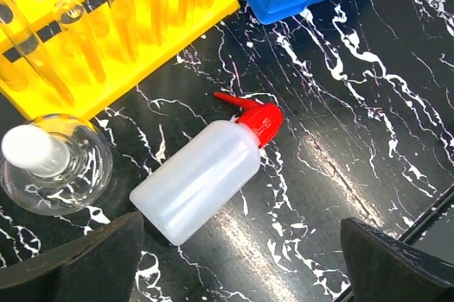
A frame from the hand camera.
- If the arms must not cross, with one working from the image's left and the other from its right, which object goes to the right arm, the bottle @ [188, 189] or the red cap @ [262, 119]?
- the red cap
- Sweeping your eyes across this photo in one direction, from which side, left or right, should you start so that the bottle @ [188, 189] is seen before the test tube @ [70, 14]?
- right
- A mislabeled point sits on the red cap @ [262, 119] although it was supposed to mark the test tube @ [70, 14]. Is the mistake an offset to the left or right?
- right
